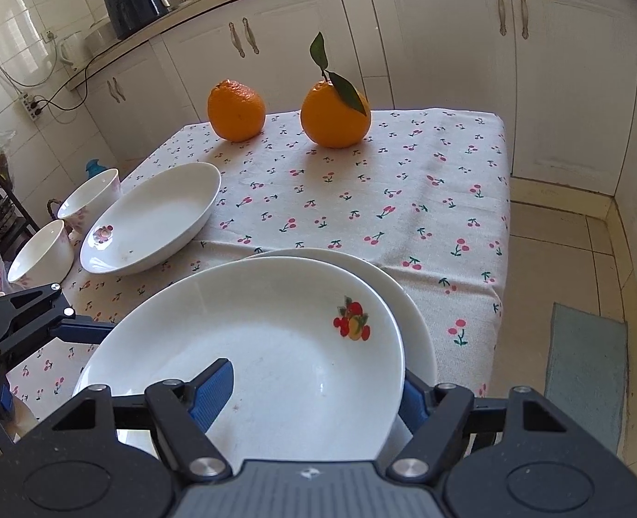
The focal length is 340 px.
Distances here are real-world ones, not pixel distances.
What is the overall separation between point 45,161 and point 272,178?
1.80m

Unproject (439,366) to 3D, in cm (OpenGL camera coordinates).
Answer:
(6.9, -6.0, -18.1)

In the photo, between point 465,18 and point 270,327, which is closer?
point 270,327

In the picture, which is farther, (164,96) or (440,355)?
(164,96)

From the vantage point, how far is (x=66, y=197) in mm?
1535

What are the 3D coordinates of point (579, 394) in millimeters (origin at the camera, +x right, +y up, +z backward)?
(586, -284, -557)

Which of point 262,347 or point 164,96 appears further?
point 164,96

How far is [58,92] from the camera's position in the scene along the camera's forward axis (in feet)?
4.29

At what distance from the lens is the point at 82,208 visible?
0.36 metres

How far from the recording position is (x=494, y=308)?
0.666 feet

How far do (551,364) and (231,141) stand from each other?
79.5 centimetres

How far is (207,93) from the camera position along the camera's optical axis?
1217 millimetres

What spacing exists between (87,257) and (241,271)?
245mm

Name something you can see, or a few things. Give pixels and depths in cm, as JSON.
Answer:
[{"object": "deep plate", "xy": [266, 341], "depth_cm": 17.4}, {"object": "oval plate", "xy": [151, 218], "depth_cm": 38.7}, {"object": "leaf", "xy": [347, 93], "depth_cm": 32.9}]

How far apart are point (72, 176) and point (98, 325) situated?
1.93m

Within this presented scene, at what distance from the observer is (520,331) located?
722 millimetres

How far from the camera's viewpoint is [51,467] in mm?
42

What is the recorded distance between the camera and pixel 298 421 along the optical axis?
14.0 centimetres
